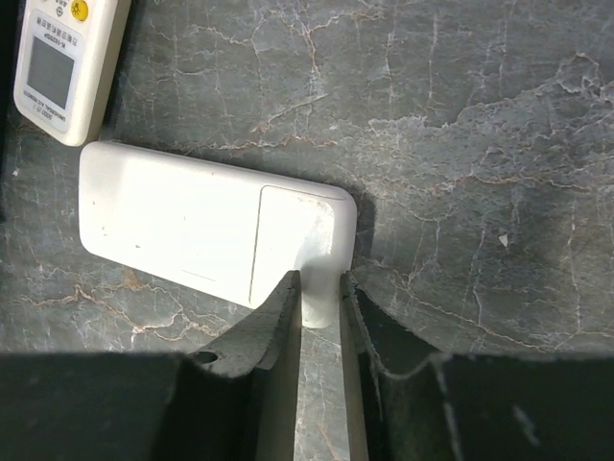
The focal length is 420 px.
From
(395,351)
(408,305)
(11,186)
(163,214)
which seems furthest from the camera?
(11,186)

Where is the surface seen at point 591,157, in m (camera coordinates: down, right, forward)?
(-0.022, 0.085, 0.120)

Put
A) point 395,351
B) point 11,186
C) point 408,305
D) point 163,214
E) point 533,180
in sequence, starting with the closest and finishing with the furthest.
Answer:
point 395,351 → point 533,180 → point 408,305 → point 163,214 → point 11,186

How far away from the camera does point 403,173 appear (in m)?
0.146

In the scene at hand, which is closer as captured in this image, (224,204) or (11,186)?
(224,204)

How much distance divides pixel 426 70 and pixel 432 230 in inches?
2.13

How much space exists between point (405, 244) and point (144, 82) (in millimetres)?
141

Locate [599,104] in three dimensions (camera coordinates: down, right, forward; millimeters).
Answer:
(-37, 85, 117)

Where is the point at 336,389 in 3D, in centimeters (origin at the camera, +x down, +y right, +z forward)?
(6.7, 1.3, 17.4)

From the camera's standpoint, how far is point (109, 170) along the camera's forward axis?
188 millimetres

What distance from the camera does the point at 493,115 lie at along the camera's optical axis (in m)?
0.130

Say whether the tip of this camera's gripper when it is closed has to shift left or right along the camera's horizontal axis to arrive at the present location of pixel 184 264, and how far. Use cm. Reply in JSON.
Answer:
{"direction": "left", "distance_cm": 5.6}

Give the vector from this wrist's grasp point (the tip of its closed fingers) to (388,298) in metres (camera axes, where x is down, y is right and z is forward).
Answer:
(0.008, 0.026, 0.007)

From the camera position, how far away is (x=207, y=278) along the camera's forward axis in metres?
0.173

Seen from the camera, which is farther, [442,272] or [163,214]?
[163,214]

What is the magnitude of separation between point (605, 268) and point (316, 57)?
0.121 meters

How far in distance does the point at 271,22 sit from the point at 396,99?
59 millimetres

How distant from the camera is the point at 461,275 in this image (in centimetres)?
14.3

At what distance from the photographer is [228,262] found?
0.166m

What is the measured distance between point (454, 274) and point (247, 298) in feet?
0.261

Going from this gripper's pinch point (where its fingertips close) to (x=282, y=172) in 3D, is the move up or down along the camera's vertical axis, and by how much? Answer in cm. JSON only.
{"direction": "up", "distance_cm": 4.1}

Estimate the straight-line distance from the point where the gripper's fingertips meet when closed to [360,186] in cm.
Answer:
3.7

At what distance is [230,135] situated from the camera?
178 millimetres

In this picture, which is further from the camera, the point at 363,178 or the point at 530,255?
the point at 363,178

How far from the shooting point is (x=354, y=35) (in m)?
0.147

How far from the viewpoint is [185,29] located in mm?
180

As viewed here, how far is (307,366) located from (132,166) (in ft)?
0.374
